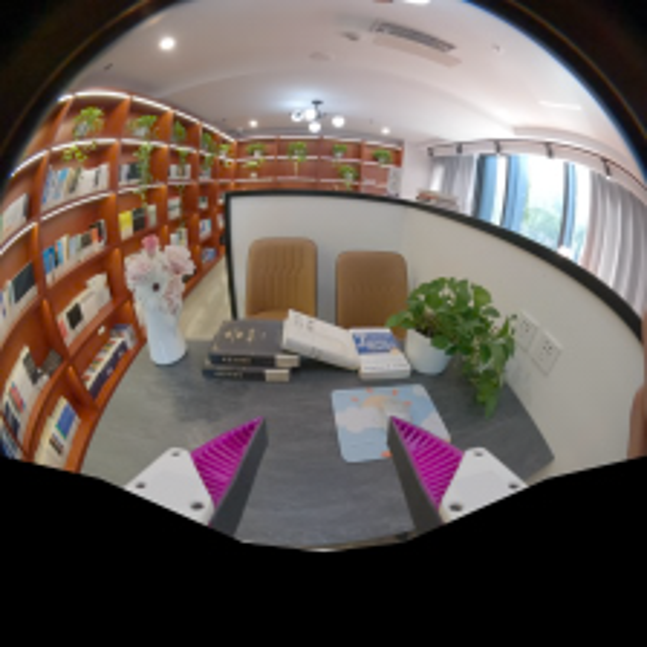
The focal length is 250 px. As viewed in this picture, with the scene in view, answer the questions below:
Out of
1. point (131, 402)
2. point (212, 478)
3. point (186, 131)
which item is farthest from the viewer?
point (186, 131)

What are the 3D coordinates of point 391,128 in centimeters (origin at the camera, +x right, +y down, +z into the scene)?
(104.2, -301.0, 293.2)

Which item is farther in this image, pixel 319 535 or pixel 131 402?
pixel 131 402

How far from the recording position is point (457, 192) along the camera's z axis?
3.30 meters

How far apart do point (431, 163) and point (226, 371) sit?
5031 millimetres

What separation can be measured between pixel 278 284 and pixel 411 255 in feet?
2.69

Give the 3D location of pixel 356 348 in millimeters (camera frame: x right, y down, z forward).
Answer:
(94, 73, 724)

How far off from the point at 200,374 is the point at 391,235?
1382mm

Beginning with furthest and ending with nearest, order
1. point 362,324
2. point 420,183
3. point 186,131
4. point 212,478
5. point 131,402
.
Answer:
point 420,183, point 186,131, point 362,324, point 131,402, point 212,478

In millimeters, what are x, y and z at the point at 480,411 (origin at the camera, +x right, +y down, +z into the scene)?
(417, 236, 546)

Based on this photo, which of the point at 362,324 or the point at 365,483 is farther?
the point at 362,324

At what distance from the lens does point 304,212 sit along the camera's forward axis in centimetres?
142.8

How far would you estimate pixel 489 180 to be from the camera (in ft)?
8.72

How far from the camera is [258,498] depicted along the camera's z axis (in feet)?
1.18

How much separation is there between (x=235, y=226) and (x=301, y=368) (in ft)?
3.78

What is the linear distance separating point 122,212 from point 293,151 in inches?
133.88

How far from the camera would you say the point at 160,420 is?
46.7 cm

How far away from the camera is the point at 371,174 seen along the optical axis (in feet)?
13.35

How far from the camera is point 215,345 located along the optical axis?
0.63 metres

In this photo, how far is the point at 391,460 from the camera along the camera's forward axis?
0.44 meters

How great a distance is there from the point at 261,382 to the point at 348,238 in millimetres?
1173

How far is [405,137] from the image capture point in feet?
10.75

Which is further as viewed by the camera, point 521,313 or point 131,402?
point 521,313
